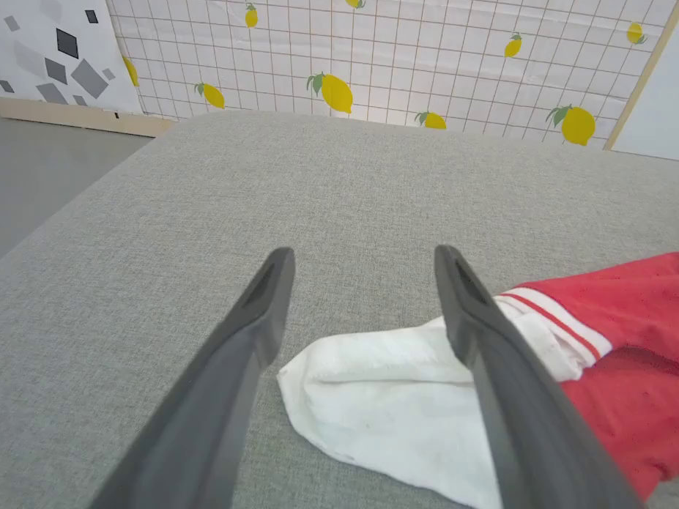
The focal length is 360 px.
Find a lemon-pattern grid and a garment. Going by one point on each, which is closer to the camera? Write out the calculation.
Lemon-pattern grid: at (508, 59), depth ~ 77.3 cm
Garment: at (674, 335), depth ~ 15.8 cm
Compare the depths: 15.8 < 77.3
Answer: garment
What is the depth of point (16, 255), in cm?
24.5
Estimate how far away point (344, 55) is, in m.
0.822
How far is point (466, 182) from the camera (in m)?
0.301
